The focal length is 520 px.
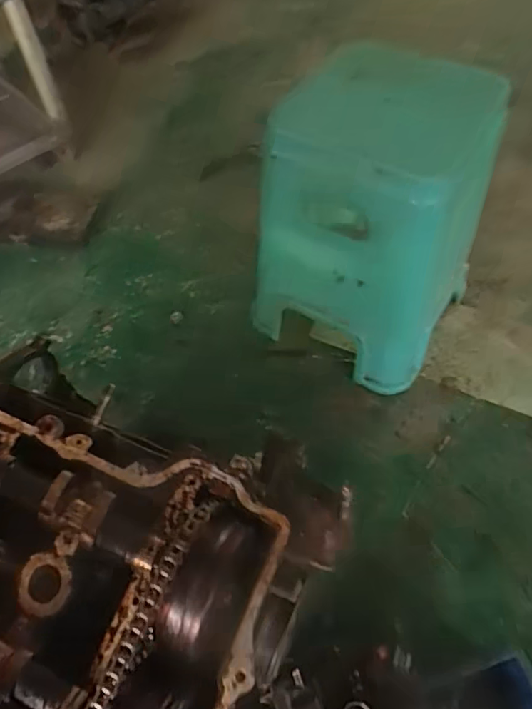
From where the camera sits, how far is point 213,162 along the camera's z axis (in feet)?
4.583

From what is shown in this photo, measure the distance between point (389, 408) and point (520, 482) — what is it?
248 millimetres

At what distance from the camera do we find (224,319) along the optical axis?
3.693 ft

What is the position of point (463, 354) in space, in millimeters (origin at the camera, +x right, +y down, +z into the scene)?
(392, -1, 1026)

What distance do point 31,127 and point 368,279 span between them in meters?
1.152

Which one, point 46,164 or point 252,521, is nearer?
point 252,521

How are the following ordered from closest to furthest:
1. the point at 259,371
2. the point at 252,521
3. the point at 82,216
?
1. the point at 252,521
2. the point at 259,371
3. the point at 82,216

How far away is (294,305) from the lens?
3.135 feet

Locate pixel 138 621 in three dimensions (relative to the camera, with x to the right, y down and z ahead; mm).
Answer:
(-71, 149, 288)

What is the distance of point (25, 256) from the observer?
4.020 ft

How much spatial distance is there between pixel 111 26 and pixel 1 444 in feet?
4.989

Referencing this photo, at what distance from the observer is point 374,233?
78.2 centimetres

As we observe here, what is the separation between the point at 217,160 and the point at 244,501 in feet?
4.023

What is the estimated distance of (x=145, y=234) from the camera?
4.140 ft

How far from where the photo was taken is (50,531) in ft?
1.188

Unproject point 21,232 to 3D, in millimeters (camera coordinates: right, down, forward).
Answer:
(-590, -296, 1250)

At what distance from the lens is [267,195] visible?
2.921 ft

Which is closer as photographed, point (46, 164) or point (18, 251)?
point (18, 251)

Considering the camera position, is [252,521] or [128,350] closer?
[252,521]

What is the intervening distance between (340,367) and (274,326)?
0.155 m

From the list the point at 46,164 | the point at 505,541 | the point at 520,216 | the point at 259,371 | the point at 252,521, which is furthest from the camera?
the point at 46,164

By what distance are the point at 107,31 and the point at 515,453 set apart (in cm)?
153.9

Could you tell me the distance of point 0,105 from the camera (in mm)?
1468
